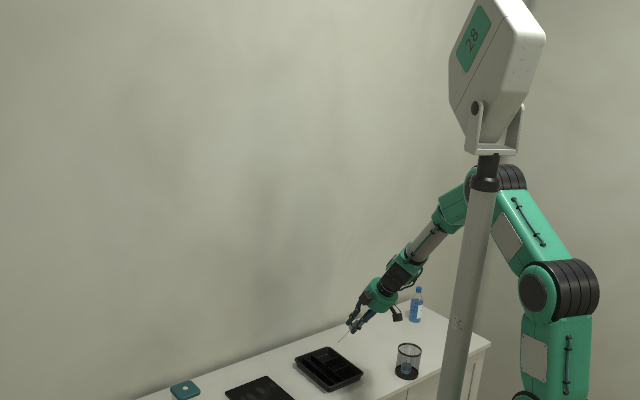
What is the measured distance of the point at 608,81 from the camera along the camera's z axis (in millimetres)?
2331

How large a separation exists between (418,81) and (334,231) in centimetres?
65.9

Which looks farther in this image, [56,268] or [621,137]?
[621,137]

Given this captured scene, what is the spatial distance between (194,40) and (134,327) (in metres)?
0.847

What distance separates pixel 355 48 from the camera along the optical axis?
1962 mm

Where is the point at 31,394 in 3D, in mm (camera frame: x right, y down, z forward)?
(-778, 524, 1561)

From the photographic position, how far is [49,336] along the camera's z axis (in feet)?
5.078

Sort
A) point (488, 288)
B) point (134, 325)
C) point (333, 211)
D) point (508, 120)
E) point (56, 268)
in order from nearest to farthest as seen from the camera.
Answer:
point (508, 120), point (56, 268), point (134, 325), point (333, 211), point (488, 288)

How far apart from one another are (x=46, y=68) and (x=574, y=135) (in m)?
2.052

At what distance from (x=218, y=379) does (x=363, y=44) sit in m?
1.223

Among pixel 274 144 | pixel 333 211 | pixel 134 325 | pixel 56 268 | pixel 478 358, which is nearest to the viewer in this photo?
pixel 56 268

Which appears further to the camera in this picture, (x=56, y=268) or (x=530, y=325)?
(x=56, y=268)

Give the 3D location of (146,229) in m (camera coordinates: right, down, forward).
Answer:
(-0.493, 0.084, 1.645)

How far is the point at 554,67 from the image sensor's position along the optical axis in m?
2.494

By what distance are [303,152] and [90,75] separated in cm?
74.0

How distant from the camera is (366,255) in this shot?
2304 millimetres

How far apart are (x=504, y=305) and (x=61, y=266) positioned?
2100 millimetres

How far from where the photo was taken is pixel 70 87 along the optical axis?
4.612 ft

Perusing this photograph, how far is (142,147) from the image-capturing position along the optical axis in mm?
1568

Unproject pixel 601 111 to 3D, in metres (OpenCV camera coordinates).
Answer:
(1.152, -0.362, 2.368)

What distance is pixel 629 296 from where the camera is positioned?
2381 mm

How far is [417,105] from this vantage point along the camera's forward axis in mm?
2250

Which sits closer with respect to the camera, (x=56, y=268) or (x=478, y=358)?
(x=56, y=268)
